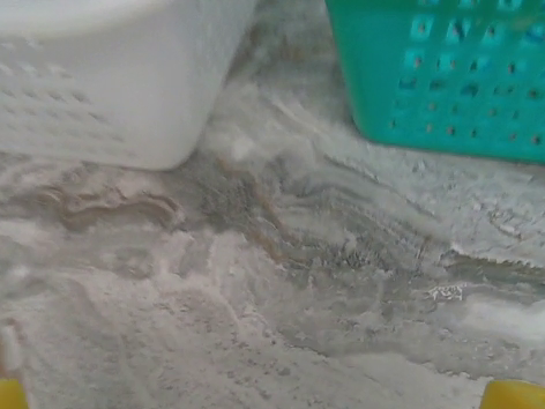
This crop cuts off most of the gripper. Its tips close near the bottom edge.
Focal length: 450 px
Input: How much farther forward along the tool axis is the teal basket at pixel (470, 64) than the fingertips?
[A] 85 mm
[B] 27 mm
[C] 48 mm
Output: A
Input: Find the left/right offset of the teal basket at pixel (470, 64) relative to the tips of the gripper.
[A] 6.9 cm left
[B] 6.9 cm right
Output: B
